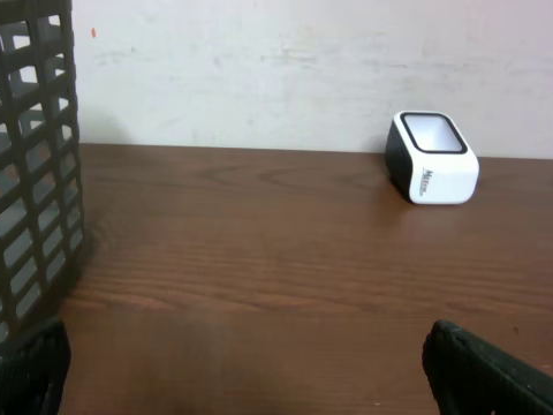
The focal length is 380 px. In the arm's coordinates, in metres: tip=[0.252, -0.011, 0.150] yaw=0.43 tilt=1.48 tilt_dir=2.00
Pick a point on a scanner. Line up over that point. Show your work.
Scanner: at (431, 156)
Spot straight below the gripper: below the image
Gap right in the image ≈ 0.227 m
Gap up in the image ≈ 0.348 m
Image right, in the arm's axes = (cos(yaw), sin(yaw)) = (cos(0.43), sin(0.43)) = (0.909, 0.417)
Image up, in the arm's axes = (-sin(yaw), cos(yaw)) = (-0.417, 0.909)
Move = gap right × image right + gap up × image up = 0.227 × (0.909, 0.417) + 0.348 × (-0.417, 0.909) = (0.061, 0.411) m
Goal = tip + move = (0.252, -0.011) + (0.061, 0.411) = (0.313, 0.400) m
Length of the move = √(0.061² + 0.411²) = 0.416 m
Lined up before the move (within 0.02 m)? 0.416 ≥ 0.02, so no
